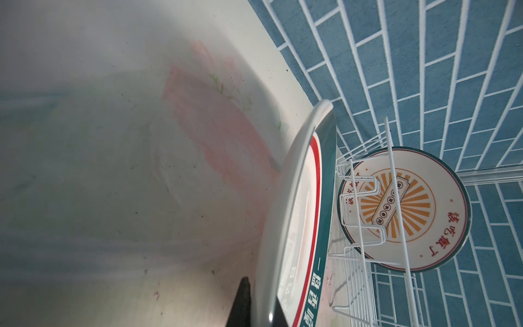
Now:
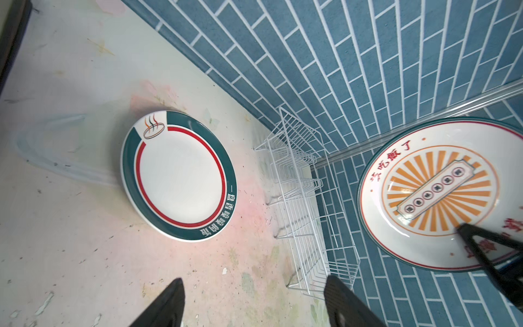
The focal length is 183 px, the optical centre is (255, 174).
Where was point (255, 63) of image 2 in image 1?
[356, 47]
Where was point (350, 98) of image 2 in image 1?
[469, 119]
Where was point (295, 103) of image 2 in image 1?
[383, 113]
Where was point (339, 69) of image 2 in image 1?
[486, 74]
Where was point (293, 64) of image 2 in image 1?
[416, 54]
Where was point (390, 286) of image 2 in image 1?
out of view
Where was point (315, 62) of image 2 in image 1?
[453, 56]
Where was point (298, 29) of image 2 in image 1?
out of view
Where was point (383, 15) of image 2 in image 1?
out of view
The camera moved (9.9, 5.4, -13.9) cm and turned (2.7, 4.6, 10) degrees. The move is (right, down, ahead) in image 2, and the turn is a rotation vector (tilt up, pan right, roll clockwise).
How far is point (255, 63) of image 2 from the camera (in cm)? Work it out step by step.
Same point in image 1: (356, 47)
Lens distortion: small, but non-square pixels can throw off triangulation
Depth by eye ≈ 44.0 cm
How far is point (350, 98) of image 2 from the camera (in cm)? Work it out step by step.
Same point in image 1: (469, 119)
Lens distortion: small
Without the rotation = (469, 119) rotated by (-2.7, -4.6, -10) degrees = (424, 101)
Shift in x = 424 - 350 = 74 px
Pixels from centre = 424 - 255 = 169 px
Depth = (focal length × move right - pixels from centre × move ahead) / shift = (183 × 9.9 - 169 × (-13.9)) / 74 = (1811.7 - (-2349.1)) / 74 = 4160.8 / 74 = 56.2 cm
